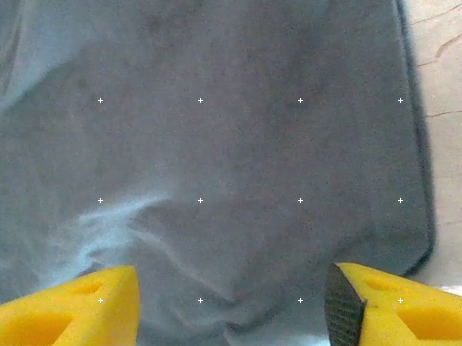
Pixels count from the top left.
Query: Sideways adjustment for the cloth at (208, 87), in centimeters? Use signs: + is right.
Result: -1.1
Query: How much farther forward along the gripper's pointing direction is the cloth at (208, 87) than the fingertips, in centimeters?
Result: 13.7
